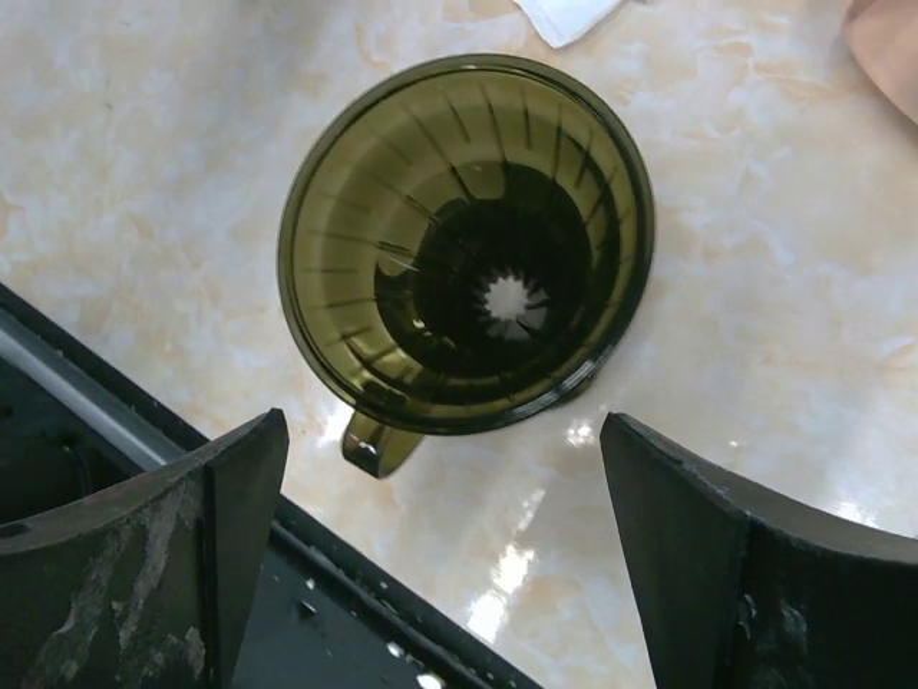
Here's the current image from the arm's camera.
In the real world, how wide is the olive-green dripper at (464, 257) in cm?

10.4

